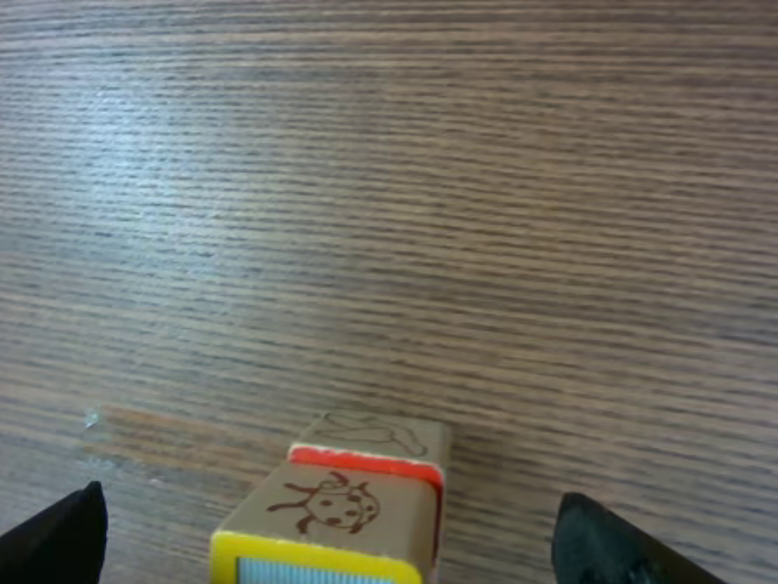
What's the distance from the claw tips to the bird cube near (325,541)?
1.8 centimeters

